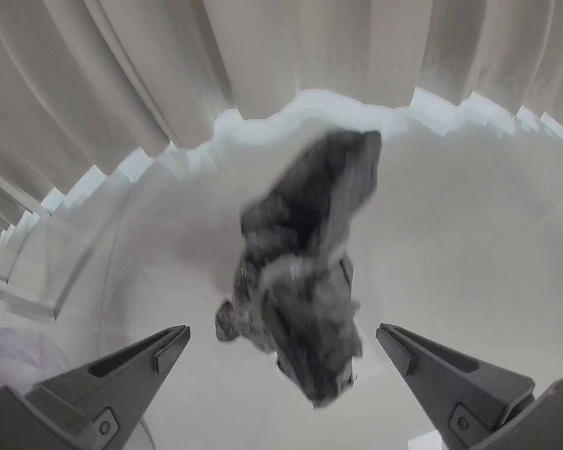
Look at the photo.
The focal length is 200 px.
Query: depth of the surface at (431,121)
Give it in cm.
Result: The surface at (431,121) sits 34.7 centimetres from the camera.
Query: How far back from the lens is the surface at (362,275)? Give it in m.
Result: From the lens, the surface at (362,275) is about 0.214 metres away.
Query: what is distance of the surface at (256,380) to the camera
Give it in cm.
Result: The range from the camera to the surface at (256,380) is 17.3 centimetres.
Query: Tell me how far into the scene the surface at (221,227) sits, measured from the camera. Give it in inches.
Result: From the lens, the surface at (221,227) is about 10.9 inches away.
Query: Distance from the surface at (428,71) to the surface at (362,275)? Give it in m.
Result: The actual distance between the surface at (362,275) and the surface at (428,71) is close to 0.422 metres.
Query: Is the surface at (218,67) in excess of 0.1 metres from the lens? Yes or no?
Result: Yes.
